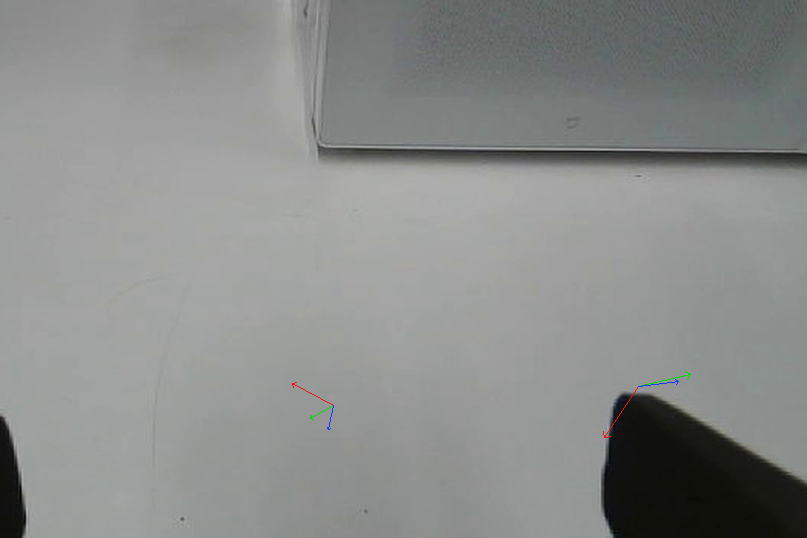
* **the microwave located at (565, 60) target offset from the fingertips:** 0.167m right, 0.033m up, 0.409m forward
